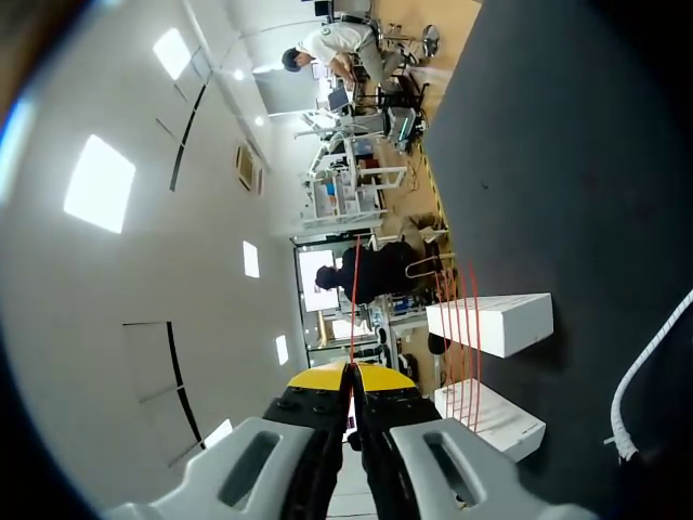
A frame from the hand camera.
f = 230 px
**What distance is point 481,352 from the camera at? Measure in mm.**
roughly 438 millimeters

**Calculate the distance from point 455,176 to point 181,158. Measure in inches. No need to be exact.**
roughly 103 inches

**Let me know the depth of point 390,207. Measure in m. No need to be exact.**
roughly 4.17 meters

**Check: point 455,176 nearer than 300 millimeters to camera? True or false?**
false

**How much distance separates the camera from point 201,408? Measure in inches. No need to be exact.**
roughly 62 inches

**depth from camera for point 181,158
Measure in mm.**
roughly 1748 millimeters

